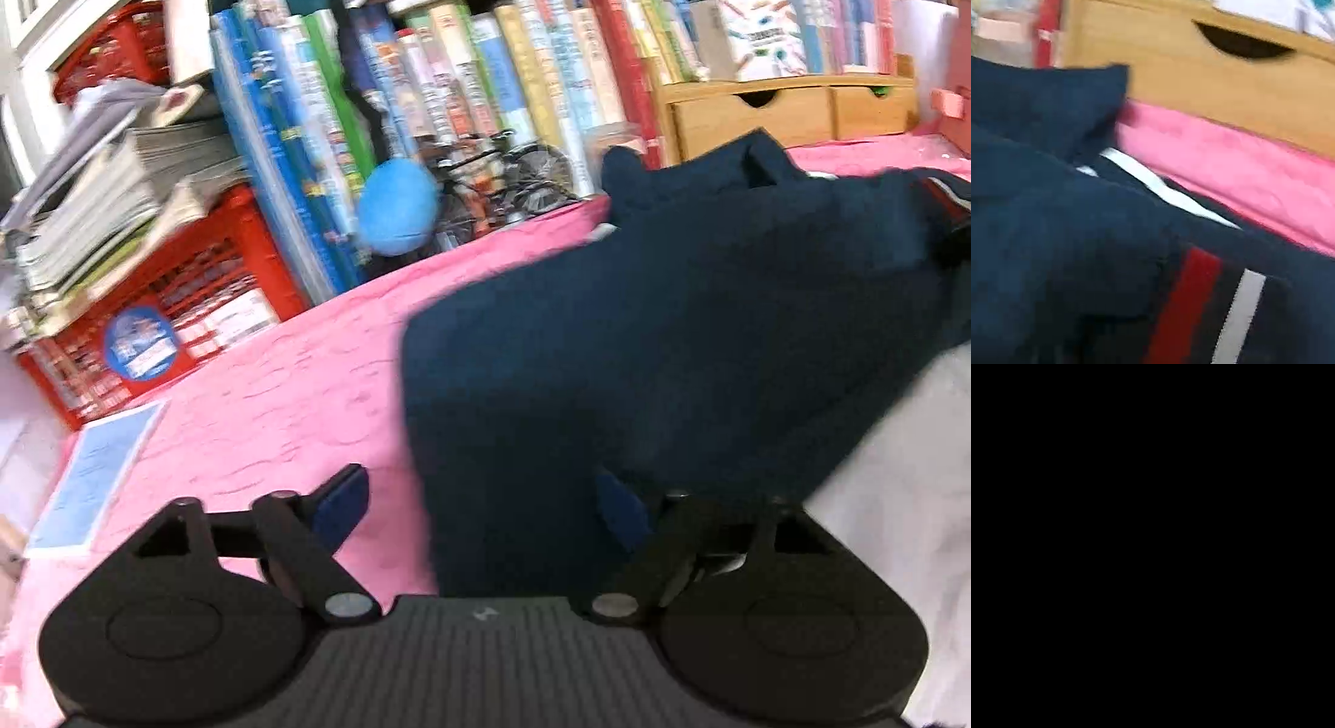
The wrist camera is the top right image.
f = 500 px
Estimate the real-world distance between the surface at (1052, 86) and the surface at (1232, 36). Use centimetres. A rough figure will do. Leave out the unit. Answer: 13
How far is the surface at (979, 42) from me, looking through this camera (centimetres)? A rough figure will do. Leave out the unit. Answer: 36
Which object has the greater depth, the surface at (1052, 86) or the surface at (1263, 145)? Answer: surface at (1263, 145)
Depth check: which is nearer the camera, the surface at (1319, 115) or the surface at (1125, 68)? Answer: surface at (1125, 68)
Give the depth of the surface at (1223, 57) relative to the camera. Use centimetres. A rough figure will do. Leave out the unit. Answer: 33
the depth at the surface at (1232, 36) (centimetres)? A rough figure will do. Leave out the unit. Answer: 33
